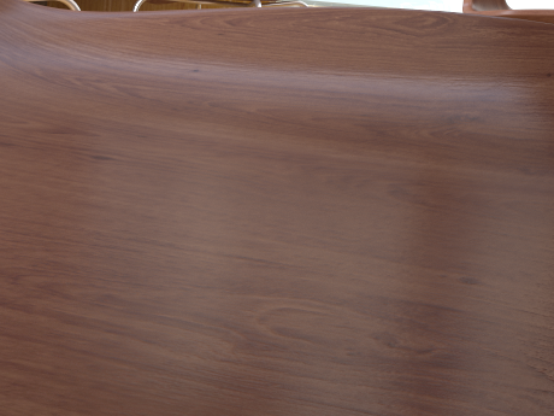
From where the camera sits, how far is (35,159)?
0.77 feet

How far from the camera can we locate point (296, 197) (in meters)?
0.22

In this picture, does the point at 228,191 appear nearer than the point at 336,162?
Yes

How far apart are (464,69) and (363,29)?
0.04 meters

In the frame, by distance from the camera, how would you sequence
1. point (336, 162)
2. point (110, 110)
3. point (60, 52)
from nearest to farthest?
point (336, 162) → point (110, 110) → point (60, 52)

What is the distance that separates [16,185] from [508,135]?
152 mm

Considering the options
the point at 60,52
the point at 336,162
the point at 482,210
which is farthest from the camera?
the point at 60,52

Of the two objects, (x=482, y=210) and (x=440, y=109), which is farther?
(x=440, y=109)

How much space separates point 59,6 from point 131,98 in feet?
9.58

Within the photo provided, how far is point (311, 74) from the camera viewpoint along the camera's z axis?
36 cm

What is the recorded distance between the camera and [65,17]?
1.24ft

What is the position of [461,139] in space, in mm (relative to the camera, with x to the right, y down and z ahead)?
(51, -19, 301)

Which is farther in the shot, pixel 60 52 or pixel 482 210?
pixel 60 52

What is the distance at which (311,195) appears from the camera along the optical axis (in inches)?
8.8

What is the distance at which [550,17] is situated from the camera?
1.09m

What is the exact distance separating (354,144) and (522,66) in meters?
0.09

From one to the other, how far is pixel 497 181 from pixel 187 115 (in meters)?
0.10

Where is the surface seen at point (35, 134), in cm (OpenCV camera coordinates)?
(-6, -2, 26)

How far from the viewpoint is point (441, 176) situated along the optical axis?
0.25 metres

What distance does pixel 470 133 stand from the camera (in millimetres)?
307

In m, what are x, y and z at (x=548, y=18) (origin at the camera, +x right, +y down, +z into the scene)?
(0.27, -0.19, 1.09)

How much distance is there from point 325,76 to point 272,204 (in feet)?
0.52

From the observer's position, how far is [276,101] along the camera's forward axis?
340 mm
